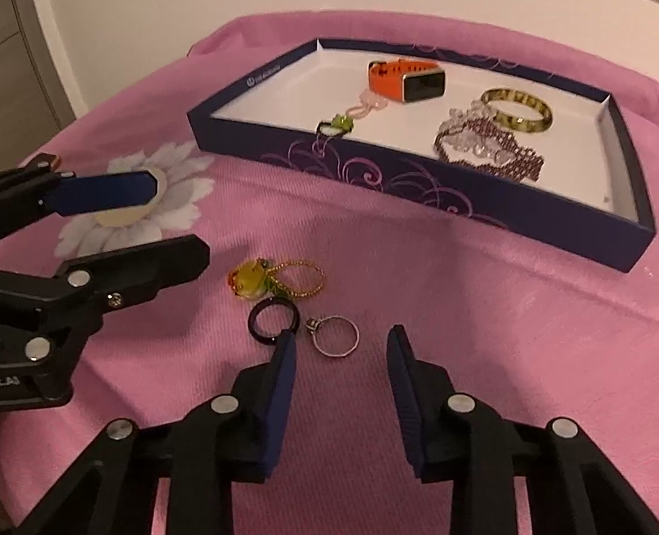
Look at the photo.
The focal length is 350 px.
In camera coordinates, the surface at (589, 164) has a depth of 7.4 inches.
The surface at (630, 199) is at a depth of 5.7 inches.
A straight line from the surface at (259, 6) to the surface at (589, 164) would be 19.5 inches long.
In this image, the depth of the surface at (259, 6) is roughly 16.5 inches.
The camera sees the surface at (314, 54) at a depth of 12.6 inches.
